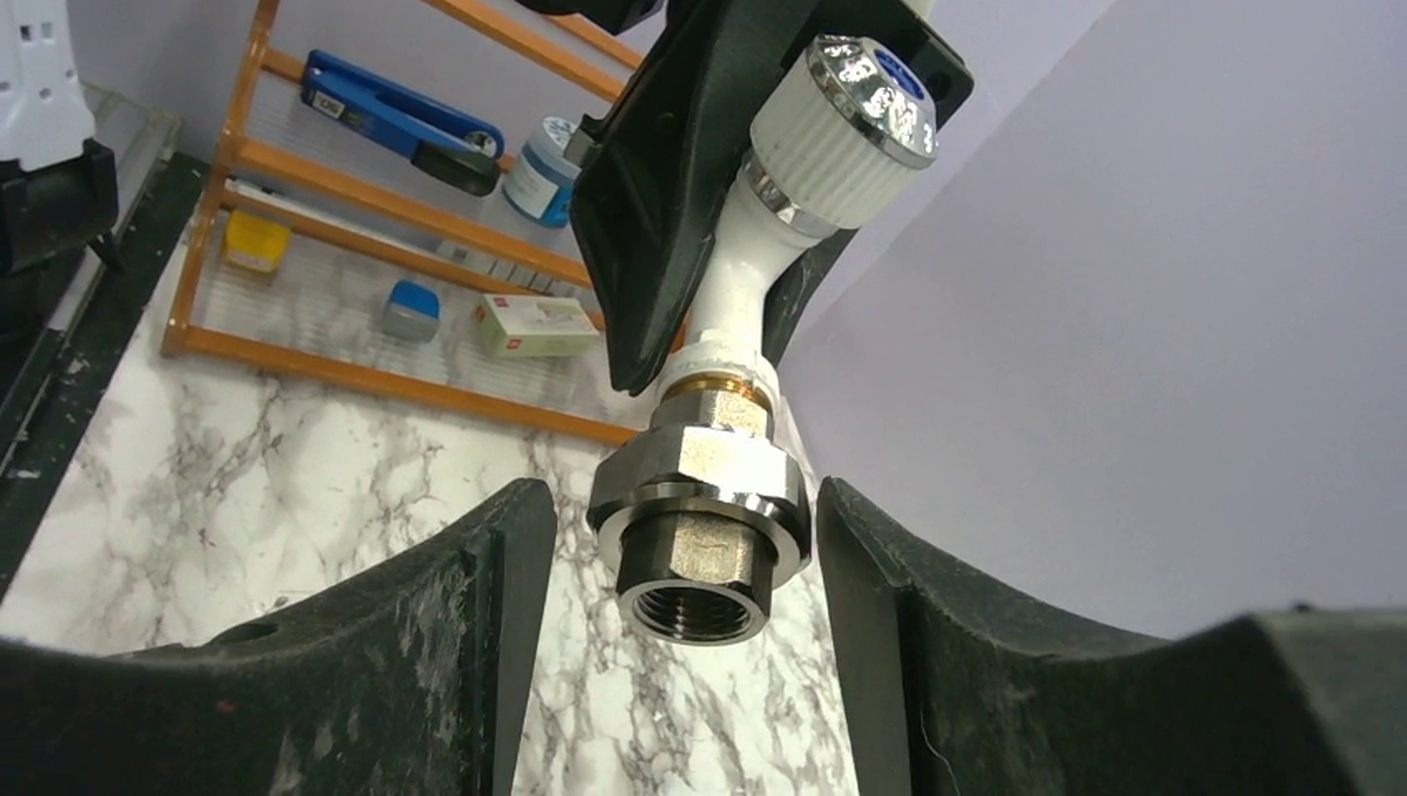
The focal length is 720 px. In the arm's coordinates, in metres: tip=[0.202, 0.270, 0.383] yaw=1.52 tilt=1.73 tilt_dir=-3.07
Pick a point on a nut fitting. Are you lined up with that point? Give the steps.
Nut fitting: at (705, 531)
Where the gripper would land, going straight down: (682, 493)
Gap right in the image ≈ -0.005 m, ignoring height (the point only appears right of the landing spot because of the viewpoint)
Gap up in the image ≈ -0.023 m
Image right, in the arm's axes = (cos(yaw), sin(yaw)) = (cos(1.52), sin(1.52)) = (0.051, 0.999)
Image up, in the arm's axes = (-sin(yaw), cos(yaw)) = (-0.999, 0.051)
Move = gap right × image right + gap up × image up = -0.005 × (0.051, 0.999) + (-0.023) × (-0.999, 0.051) = (0.023, -0.006) m
New position = tip + move = (0.202, 0.270) + (0.023, -0.006) = (0.225, 0.264) m
Length of the move = √(0.023² + (-0.006)²) = 0.024 m
Lined up (within 0.02 m)? 0.024 ≥ 0.02, so no
